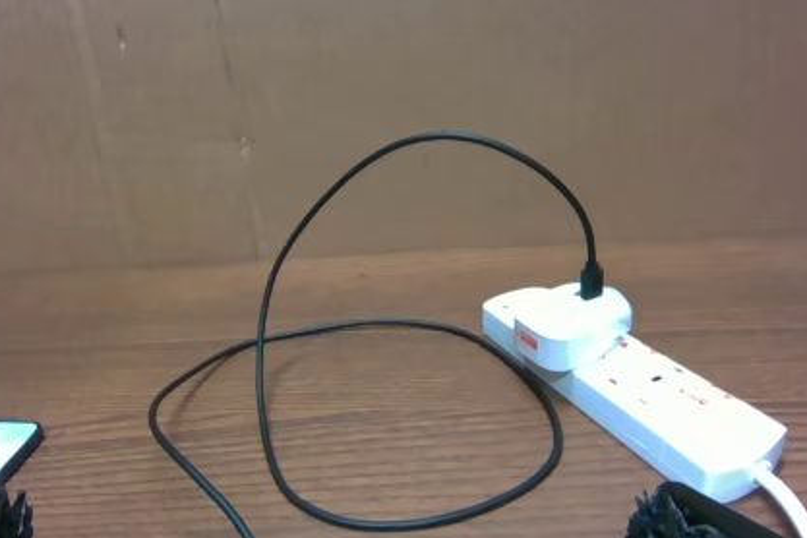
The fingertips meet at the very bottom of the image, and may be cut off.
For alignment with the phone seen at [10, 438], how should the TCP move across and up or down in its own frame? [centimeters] left 21.8 cm, down 19.0 cm
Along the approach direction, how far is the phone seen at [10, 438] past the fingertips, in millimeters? 254 mm
